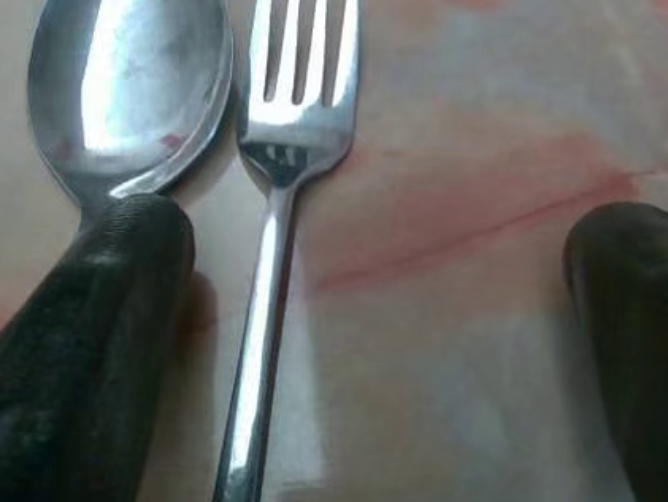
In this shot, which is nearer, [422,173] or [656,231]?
[656,231]

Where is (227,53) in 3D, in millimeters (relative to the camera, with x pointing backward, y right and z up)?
(-121, -20, 38)

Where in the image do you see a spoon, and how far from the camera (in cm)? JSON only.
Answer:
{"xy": [130, 64], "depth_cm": 11.4}

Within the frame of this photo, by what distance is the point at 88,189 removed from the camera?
11.0 cm

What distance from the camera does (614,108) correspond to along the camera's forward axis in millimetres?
132

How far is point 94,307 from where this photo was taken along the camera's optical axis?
2.72 inches

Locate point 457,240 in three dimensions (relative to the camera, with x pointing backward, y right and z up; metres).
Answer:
(-0.117, 0.022, 0.002)

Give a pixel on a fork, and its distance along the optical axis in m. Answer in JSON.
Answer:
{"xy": [291, 97], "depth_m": 0.127}

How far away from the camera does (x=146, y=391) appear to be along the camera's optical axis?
81 millimetres

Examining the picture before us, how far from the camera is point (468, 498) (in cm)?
9.8

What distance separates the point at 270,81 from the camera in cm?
13.1

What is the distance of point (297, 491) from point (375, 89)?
0.256 feet

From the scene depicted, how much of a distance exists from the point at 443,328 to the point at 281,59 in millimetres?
64

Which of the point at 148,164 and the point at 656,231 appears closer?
the point at 656,231

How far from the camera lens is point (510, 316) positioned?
0.362 ft

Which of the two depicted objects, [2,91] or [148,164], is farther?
[2,91]

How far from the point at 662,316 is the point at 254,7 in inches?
4.26

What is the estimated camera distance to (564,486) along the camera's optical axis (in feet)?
0.32

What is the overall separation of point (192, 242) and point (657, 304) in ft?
0.22
